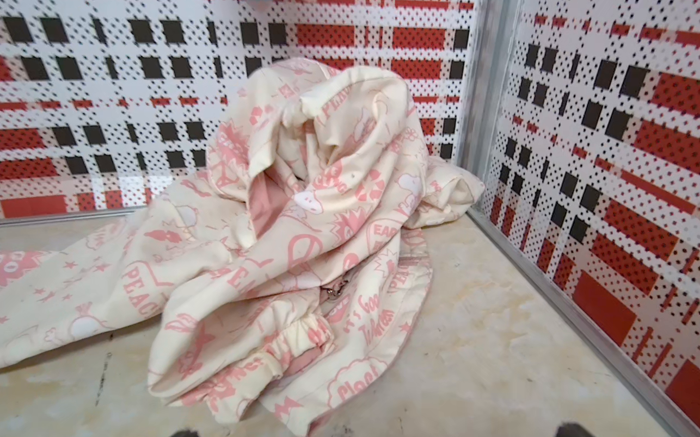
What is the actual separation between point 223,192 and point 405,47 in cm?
28.8

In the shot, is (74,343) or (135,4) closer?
(74,343)

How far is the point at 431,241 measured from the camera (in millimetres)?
391

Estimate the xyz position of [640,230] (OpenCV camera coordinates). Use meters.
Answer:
(0.253, 0.010, 0.302)

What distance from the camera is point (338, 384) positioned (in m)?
0.223

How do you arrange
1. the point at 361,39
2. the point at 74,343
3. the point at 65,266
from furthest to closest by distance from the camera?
1. the point at 361,39
2. the point at 65,266
3. the point at 74,343

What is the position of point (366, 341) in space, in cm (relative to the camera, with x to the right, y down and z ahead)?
(1.3, 8.4, 26.0)

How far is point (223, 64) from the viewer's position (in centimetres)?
45.8

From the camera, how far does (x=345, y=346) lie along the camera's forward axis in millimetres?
253

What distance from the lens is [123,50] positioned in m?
0.434

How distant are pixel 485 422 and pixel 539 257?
27.1 cm

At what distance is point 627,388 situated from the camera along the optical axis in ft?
0.764

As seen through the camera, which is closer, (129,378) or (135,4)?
(129,378)

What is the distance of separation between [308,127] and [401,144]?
8.2cm

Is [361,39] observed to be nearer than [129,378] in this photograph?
No

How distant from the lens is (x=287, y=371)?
0.241 m

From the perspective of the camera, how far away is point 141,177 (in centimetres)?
50.1

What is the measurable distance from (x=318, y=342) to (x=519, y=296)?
183mm

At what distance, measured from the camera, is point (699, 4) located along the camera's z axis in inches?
10.01

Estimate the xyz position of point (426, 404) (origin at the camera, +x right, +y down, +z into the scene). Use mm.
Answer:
(49, 111, 221)

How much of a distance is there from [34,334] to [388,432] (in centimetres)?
23.0

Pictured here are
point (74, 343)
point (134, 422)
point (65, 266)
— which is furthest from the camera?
point (65, 266)

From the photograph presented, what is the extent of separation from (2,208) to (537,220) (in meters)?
0.651
